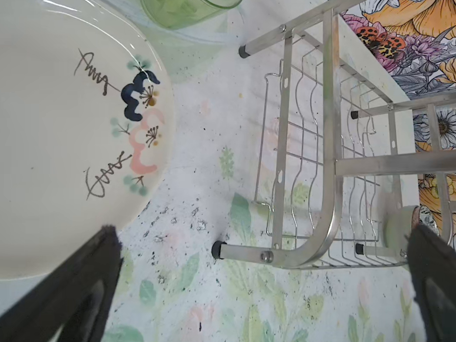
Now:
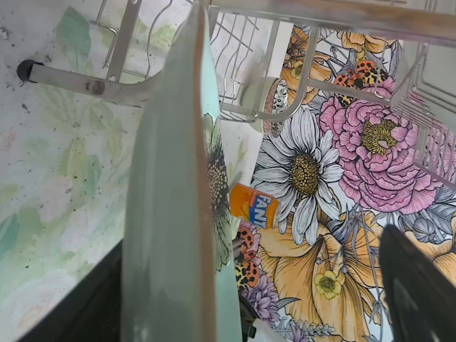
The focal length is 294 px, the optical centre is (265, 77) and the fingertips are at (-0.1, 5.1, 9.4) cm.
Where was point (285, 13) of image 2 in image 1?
[402, 167]
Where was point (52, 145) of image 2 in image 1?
[236, 314]
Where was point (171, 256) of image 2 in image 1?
out of view
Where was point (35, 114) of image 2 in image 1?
[223, 286]
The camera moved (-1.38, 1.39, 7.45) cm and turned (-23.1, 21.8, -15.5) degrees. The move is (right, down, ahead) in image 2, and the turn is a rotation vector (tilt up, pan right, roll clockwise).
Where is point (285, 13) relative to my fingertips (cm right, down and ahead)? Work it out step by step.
Same point in image 1: (402, 167)
Lens distortion: small, but non-square pixels can throw off triangulation
Depth ≈ 15.9 cm
Right of the camera ≈ 1.1 cm
Down from the camera ≈ -3.2 cm
From the fingertips = (right, down, depth) − fingertips = (1.1, -3.2, 15.9) − (-0.1, 5.1, 9.4) = (1.2, -8.3, 6.5) cm
If I closed now, would that point be between the fingertips? no
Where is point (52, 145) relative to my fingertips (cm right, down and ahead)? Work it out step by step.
Same point in image 1: (236, 314)
Lens distortion: small, but non-square pixels can throw off triangulation
Depth ≈ 26.0 cm
Right of the camera ≈ -18.9 cm
Down from the camera ≈ 5.7 cm
From the fingertips = (right, down, depth) − fingertips = (-18.9, 5.7, 26.0) − (-0.1, 5.1, 9.4) = (-18.8, 0.6, 16.6) cm
If I closed now, would that point be between the fingertips? no
